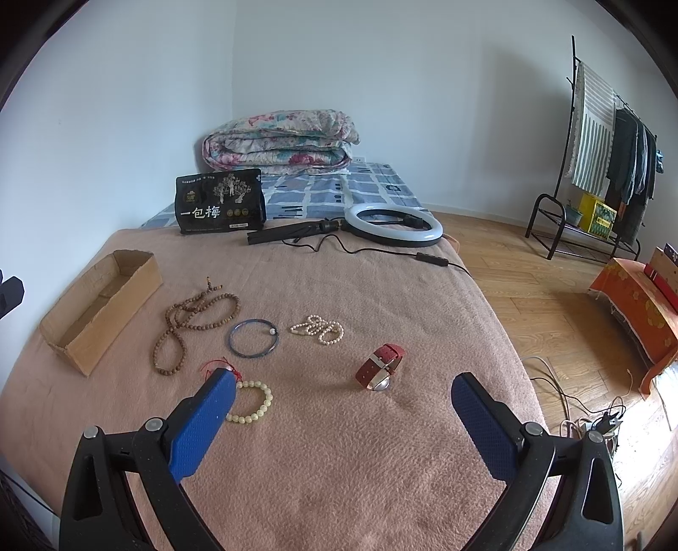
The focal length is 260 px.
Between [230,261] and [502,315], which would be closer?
[230,261]

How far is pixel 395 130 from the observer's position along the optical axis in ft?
4.561

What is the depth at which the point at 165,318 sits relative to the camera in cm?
35.2

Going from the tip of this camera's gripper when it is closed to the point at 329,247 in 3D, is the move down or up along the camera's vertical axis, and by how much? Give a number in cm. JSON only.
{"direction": "up", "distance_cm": 13.4}

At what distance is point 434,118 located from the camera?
1315mm

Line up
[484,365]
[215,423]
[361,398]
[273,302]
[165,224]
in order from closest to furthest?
1. [215,423]
2. [361,398]
3. [484,365]
4. [273,302]
5. [165,224]

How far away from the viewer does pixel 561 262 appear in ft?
4.308

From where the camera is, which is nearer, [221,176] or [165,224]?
[221,176]

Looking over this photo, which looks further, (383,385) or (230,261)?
(230,261)

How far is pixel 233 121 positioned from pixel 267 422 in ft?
4.146

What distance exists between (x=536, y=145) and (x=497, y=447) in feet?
7.253

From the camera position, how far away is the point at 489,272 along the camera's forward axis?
1134mm

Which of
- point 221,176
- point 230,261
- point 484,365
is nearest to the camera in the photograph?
point 484,365

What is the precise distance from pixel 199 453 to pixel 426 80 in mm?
1858

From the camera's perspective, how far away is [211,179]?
1.747ft

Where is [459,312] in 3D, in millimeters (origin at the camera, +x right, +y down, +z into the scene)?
(192, 29, 392)

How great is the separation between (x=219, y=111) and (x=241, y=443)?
5.290 feet

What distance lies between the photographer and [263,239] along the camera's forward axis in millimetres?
546

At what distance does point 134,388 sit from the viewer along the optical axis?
247 mm

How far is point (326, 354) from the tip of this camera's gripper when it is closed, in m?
0.197

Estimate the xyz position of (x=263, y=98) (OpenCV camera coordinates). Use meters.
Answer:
(-0.481, -1.225, 1.237)

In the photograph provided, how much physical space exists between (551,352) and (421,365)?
823 mm

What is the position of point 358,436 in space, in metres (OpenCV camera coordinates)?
(0.018, 0.145, 0.238)

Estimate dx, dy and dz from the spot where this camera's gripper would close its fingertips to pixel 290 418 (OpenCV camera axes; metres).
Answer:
(-0.055, 0.096, 0.123)

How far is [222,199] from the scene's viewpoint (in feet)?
1.831

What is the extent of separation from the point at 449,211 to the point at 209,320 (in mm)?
1799

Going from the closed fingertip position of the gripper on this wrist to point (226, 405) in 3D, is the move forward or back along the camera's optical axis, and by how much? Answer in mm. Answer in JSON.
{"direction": "back", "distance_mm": 34}
